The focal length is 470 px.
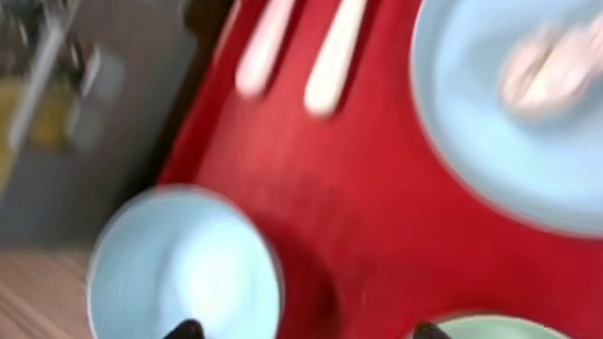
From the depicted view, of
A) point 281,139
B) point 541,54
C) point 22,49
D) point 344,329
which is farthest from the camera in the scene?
point 22,49

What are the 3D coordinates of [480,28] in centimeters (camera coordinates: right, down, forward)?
(10.3, -8.1, 26.8)

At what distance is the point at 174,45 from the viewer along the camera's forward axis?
0.30m

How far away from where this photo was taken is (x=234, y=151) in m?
0.31

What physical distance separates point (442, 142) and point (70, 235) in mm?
229

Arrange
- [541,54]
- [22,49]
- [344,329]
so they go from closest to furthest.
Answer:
[541,54] → [344,329] → [22,49]

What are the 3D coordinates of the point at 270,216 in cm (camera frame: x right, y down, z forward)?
(-1.9, 2.9, 29.6)

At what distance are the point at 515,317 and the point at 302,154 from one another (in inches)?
6.00

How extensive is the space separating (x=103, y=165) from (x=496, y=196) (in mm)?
228

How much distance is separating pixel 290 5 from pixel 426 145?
0.12 metres

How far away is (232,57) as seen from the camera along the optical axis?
1.003ft

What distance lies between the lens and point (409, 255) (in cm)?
27.1

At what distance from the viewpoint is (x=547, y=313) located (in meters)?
0.25

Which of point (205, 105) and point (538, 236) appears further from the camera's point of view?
point (205, 105)

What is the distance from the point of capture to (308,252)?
0.945 feet

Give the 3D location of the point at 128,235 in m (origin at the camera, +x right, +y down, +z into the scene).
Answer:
(-0.102, 0.039, 0.279)

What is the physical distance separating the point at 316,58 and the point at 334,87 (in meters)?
0.03

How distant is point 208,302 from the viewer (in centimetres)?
30.0

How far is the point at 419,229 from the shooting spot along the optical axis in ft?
0.89

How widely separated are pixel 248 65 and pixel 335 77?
0.06 metres

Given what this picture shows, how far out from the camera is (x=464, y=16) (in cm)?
27.0

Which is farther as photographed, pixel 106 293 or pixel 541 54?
pixel 106 293

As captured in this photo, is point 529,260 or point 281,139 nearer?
point 529,260
